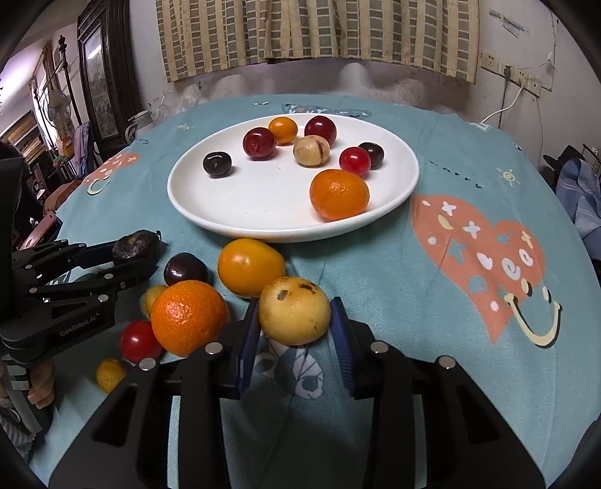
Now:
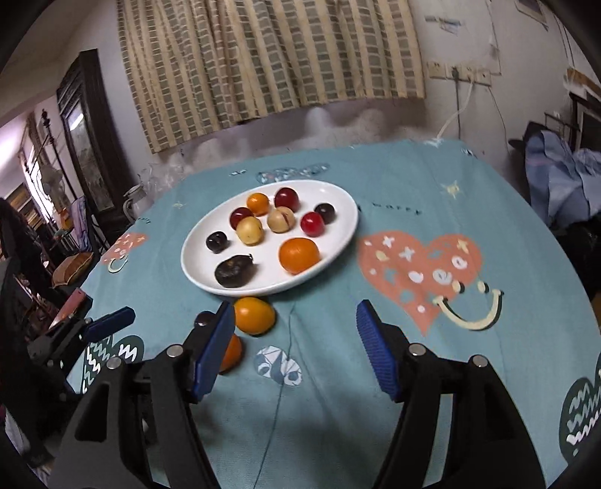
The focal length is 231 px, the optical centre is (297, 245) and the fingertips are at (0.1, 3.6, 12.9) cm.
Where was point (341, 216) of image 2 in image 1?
[393, 162]
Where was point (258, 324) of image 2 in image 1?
[259, 282]
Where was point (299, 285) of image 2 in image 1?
[334, 237]
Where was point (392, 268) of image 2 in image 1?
[457, 242]
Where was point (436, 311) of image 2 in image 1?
[508, 313]
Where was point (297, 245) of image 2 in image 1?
[342, 180]
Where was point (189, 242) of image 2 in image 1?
[184, 161]
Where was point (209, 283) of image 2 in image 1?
[198, 213]
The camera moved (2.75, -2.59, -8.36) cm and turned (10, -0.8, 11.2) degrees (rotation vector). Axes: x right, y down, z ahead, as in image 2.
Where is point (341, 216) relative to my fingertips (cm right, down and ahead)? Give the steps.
In image 1: (393, 162)
Lens distortion: too large to triangulate
Depth by eye ~ 31.5 cm
Right of the camera ~ 6.1 cm
Down from the camera ~ -4.1 cm
From the fingertips = (right, down, depth) - fingertips = (6.1, -4.1, 31.5) - (0.1, 3.6, 12.9) = (6.0, -7.7, 18.6) cm
If I closed now, would that point be between the fingertips? no
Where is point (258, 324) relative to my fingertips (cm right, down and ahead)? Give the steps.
In image 1: (259, 282)
Lens distortion: too large to triangulate
Depth by eye ~ 20.7 cm
Right of the camera ~ -3.7 cm
Down from the camera ~ 7.4 cm
From the fingertips = (right, down, depth) - fingertips = (-3.7, 7.4, 20.7) - (0.1, 3.6, 12.9) = (-3.8, 3.8, 7.8) cm
If I closed now, would that point be between the fingertips? no
